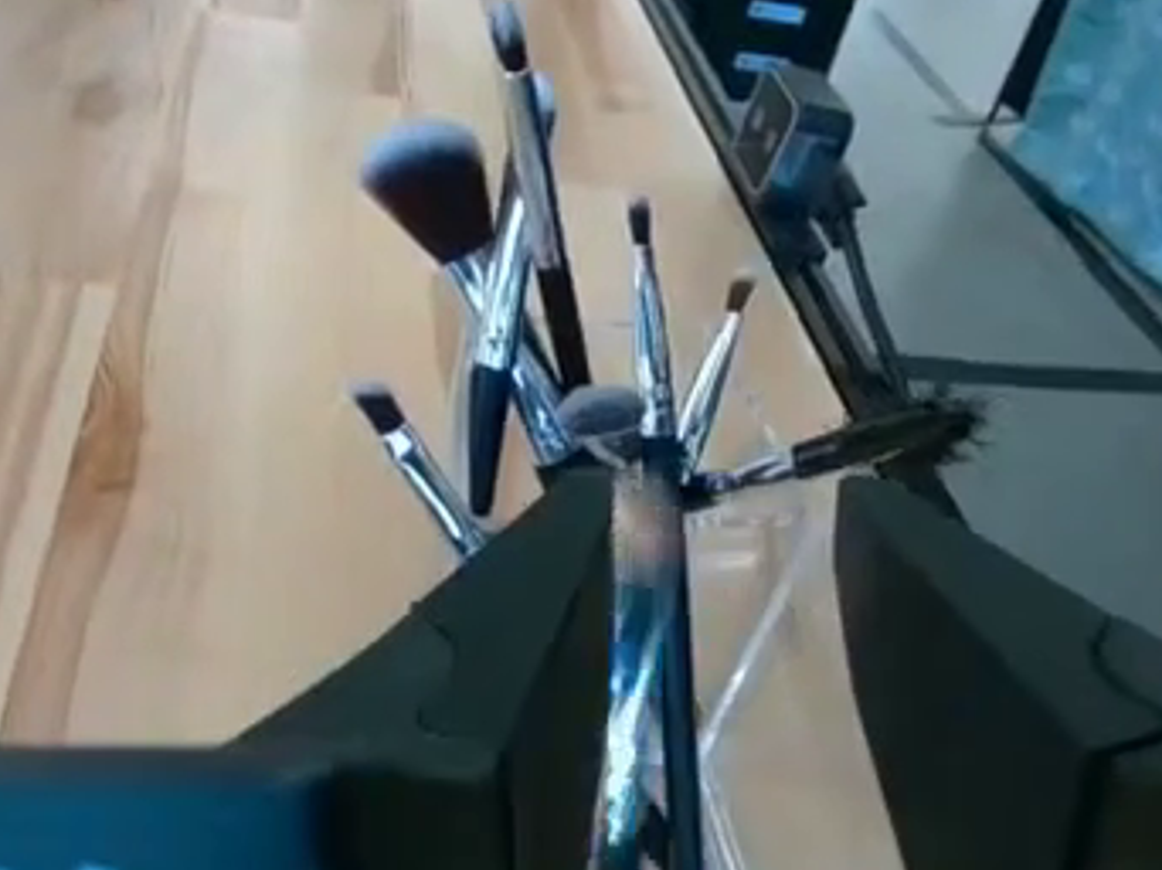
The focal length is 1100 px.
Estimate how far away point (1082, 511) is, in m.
1.80
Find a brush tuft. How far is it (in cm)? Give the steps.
Location: (419, 178)
Endpoints: (390, 134), (491, 235)
Size in pixels = √((491 - 390)² + (235 - 134)²) = 143 px
Physical size ≈ 2.6 cm
Depth = focal length × physical size / size in pixels = 1100 × 2.6 / 143 = 20.0 cm
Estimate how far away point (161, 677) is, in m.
0.24
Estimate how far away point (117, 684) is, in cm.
23.2
